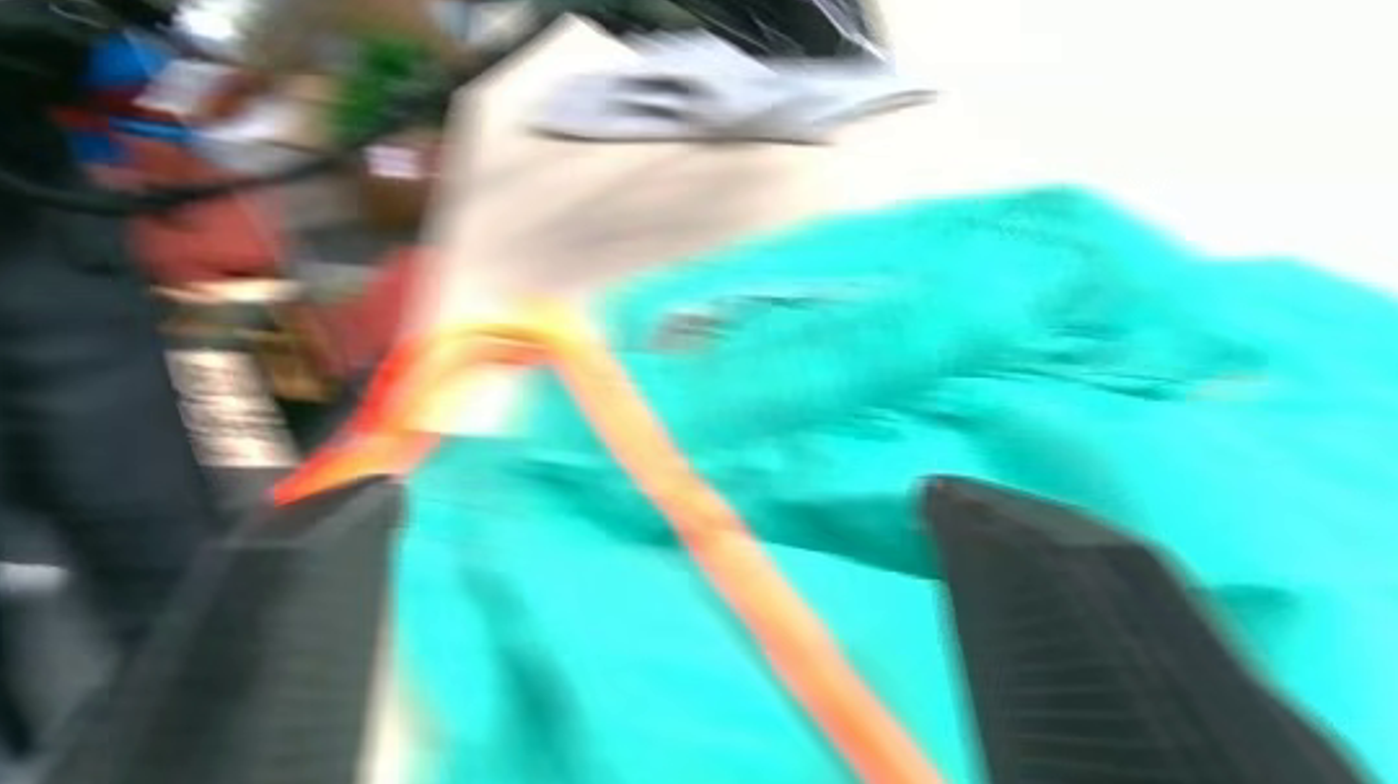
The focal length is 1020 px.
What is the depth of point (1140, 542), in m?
0.077
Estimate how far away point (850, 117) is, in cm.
47.1
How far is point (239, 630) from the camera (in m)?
0.066
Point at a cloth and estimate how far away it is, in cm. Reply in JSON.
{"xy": [695, 86], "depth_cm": 50.8}
